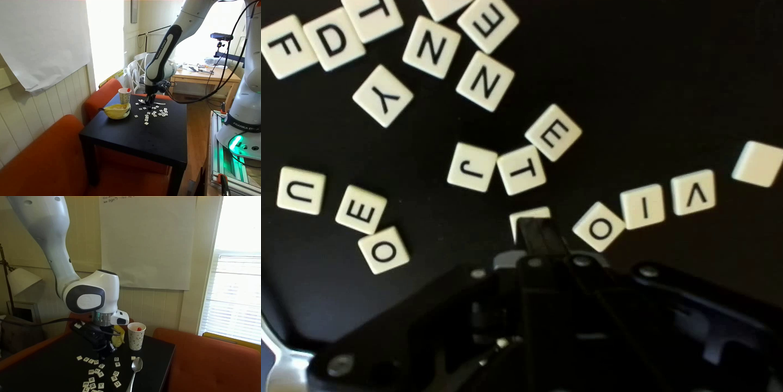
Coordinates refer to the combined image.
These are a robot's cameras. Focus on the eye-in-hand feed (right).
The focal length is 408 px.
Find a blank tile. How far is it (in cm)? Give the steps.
Pixel: (759, 164)
Edges: (750, 184), (767, 145)
Size in the image = √((767 − 750)² + (184 − 145)²) = 43 px
Real size ≈ 1.9 cm
Depth = focal length × real size / size in the image = 408 × 1.9 / 43 = 18.0 cm
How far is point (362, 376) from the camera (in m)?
0.08
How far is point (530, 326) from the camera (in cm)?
8.9
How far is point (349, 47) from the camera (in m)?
0.16
